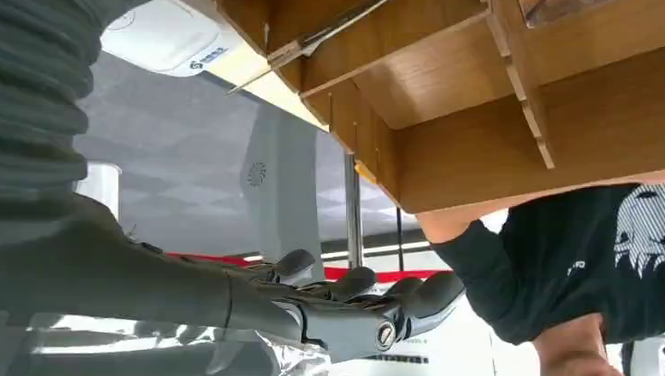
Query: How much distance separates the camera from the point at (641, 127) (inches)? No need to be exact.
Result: 7 inches
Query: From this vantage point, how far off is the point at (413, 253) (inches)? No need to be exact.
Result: 183 inches
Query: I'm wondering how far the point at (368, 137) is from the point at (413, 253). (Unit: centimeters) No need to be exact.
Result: 457 centimeters
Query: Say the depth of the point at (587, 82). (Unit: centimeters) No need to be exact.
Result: 21 centimeters
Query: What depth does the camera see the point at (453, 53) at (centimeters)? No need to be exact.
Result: 22 centimeters
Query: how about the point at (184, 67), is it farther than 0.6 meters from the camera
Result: no
